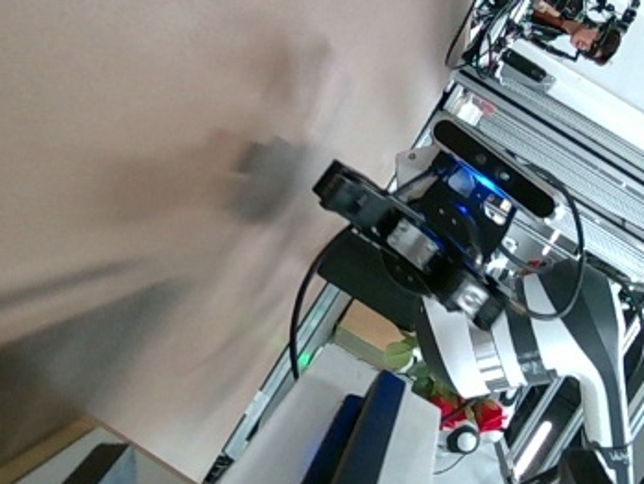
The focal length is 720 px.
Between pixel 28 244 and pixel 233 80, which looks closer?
pixel 28 244

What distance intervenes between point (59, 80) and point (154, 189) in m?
0.134

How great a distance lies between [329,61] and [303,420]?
0.296 meters

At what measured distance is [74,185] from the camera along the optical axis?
300 millimetres

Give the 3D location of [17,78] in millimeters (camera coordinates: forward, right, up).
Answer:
(227, -93, 51)

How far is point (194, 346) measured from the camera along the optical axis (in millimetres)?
697

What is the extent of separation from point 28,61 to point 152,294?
270 mm

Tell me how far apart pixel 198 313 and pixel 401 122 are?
68.3 cm

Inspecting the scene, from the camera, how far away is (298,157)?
0.641 meters

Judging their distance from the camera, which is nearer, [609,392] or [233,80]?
[233,80]

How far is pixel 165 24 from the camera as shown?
287 mm

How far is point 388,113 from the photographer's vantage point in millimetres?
996

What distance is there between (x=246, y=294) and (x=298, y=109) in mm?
300

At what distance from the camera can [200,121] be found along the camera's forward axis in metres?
0.381

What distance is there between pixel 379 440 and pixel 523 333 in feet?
1.023

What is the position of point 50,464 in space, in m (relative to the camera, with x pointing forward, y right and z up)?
(0.430, -0.152, -0.125)

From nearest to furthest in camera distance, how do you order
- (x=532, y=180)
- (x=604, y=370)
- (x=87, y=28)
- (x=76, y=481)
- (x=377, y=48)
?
(x=76, y=481)
(x=87, y=28)
(x=532, y=180)
(x=604, y=370)
(x=377, y=48)

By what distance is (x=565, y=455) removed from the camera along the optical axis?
0.517ft

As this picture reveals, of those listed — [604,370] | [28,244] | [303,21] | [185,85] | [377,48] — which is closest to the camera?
[28,244]

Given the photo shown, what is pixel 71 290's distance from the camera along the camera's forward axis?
359 mm

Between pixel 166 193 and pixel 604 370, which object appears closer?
pixel 166 193

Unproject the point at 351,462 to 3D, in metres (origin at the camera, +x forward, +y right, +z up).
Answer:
(0.291, 0.012, -0.087)

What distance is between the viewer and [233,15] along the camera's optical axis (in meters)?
0.340
